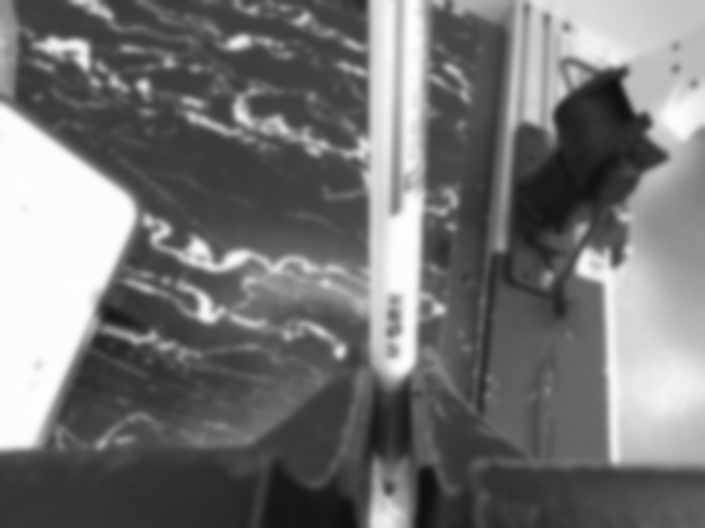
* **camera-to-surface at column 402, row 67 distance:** 3.8 in
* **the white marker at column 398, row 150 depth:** 4.0 in
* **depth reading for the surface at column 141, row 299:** 15.7 in
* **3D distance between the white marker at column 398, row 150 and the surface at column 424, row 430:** 1.9 in
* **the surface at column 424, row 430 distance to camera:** 3.6 in
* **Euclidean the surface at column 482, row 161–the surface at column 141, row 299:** 13.6 in
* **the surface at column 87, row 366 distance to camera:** 14.5 in
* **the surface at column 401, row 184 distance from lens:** 4.1 in
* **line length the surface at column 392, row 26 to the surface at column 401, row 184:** 1.1 in
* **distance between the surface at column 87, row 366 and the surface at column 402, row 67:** 13.3 in
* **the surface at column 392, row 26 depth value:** 3.7 in
